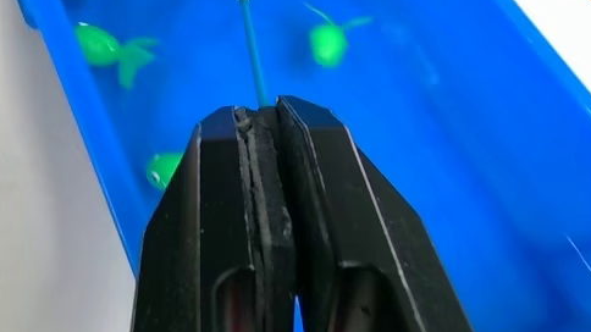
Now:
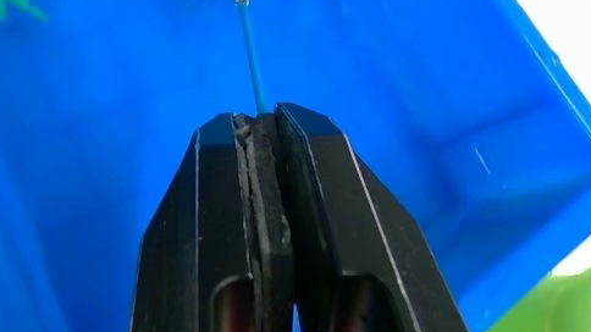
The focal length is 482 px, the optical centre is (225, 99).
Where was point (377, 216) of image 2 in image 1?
on the gripper
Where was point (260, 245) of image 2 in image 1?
on the gripper
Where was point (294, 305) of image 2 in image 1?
on the gripper
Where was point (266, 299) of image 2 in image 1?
on the gripper
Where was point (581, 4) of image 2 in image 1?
out of view
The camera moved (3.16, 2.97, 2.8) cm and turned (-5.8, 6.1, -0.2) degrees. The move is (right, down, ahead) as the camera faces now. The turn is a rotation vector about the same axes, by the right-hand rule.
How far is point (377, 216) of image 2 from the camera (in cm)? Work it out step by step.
Same point in image 1: it moves with the camera, so can't triangulate
Depth by eye ≈ 6.2 cm
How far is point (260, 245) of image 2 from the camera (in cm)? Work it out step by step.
Same point in image 1: it moves with the camera, so can't triangulate
Depth by eye ≈ 6.2 cm
